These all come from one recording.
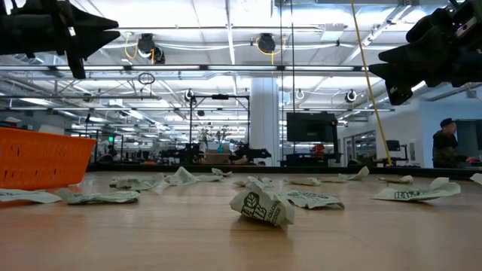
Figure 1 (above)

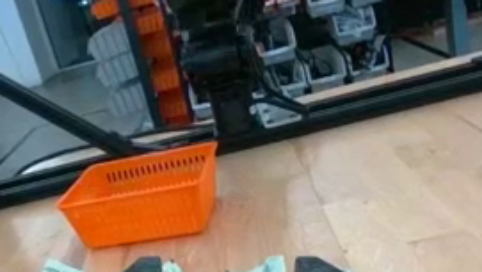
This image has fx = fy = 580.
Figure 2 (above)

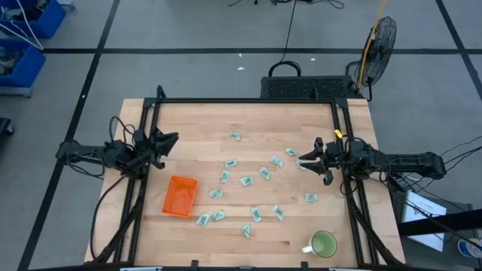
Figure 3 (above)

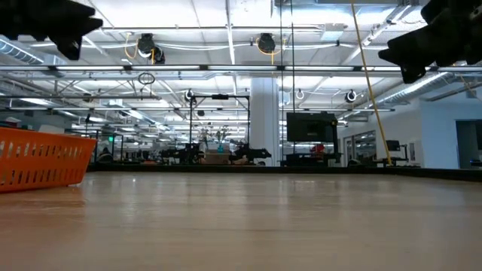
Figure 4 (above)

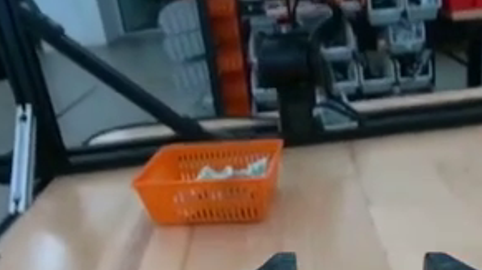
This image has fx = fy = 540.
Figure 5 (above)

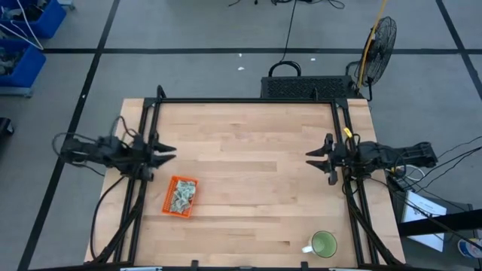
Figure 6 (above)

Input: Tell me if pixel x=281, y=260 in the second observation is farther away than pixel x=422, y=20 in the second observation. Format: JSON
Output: {"value": false}
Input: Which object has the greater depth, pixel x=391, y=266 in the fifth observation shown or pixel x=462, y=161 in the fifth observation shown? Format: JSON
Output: {"value": "pixel x=462, y=161 in the fifth observation shown"}
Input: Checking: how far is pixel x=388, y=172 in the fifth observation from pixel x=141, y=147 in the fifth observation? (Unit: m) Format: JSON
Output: {"value_m": 0.37}
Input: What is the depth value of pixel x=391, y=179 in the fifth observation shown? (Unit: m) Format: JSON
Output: {"value_m": 0.62}
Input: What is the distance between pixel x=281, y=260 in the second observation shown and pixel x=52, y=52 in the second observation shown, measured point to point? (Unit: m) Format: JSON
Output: {"value_m": 5.31}
